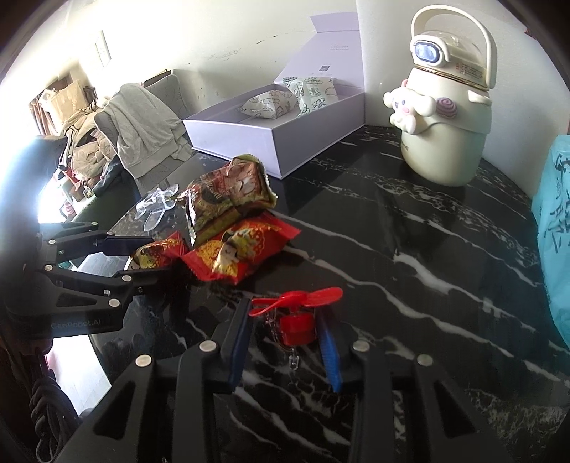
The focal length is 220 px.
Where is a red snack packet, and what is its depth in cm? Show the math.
Location: (236, 251)
Edges: (197, 277), (285, 223)
Size in pixels = √((285 − 197)² + (277 − 223)²) = 103 px
Physical size ≈ 7.4 cm
Distance from the camera = focal length × physical size / size in pixels = 220 × 7.4 / 103 = 15.8 cm
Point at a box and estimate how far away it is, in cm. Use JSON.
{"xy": [285, 142], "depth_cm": 20.3}
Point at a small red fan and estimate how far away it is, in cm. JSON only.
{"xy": [298, 327], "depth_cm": 10.5}
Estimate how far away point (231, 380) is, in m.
0.07
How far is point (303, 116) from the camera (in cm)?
19.9
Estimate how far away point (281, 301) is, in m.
0.10
